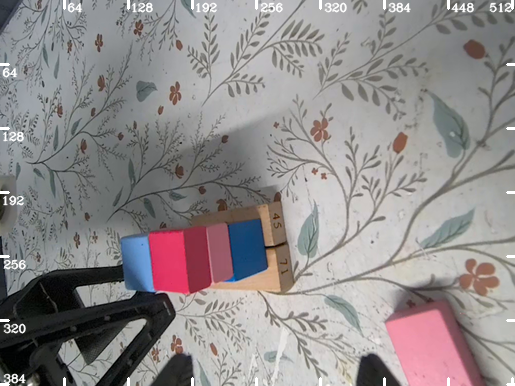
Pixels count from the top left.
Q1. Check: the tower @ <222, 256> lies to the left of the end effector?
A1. yes

